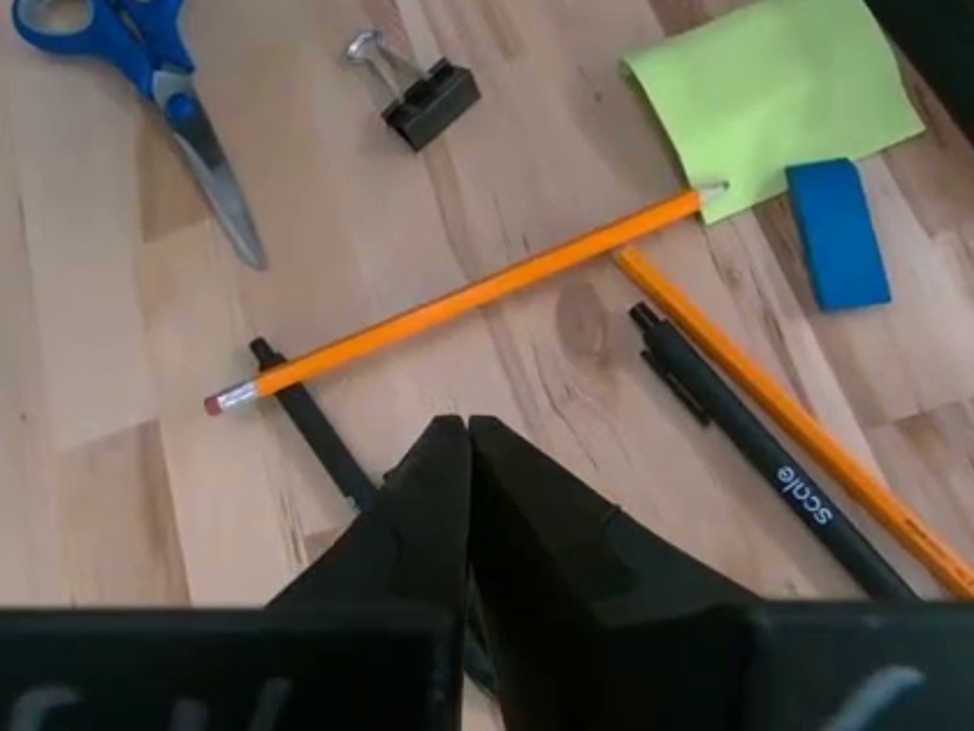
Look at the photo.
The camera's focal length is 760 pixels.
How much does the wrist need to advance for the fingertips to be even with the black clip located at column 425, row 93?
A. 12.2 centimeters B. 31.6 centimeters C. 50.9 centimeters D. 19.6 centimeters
D
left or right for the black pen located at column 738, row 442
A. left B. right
B
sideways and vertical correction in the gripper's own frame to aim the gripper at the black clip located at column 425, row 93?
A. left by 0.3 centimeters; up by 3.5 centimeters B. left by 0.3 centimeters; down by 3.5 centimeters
A
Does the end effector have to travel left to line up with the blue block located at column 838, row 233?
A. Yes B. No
B
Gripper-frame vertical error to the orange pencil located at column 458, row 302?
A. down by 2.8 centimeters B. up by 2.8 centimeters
A
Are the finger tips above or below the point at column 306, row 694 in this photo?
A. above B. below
A
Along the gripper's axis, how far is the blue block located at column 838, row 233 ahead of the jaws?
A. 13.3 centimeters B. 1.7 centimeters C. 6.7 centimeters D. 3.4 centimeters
A
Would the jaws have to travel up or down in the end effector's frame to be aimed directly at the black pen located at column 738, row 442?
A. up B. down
B
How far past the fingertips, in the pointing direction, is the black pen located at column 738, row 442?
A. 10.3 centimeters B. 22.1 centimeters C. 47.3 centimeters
A
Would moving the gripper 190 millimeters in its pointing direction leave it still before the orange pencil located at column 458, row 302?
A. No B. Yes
A
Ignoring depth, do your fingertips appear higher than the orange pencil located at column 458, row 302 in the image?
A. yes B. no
B
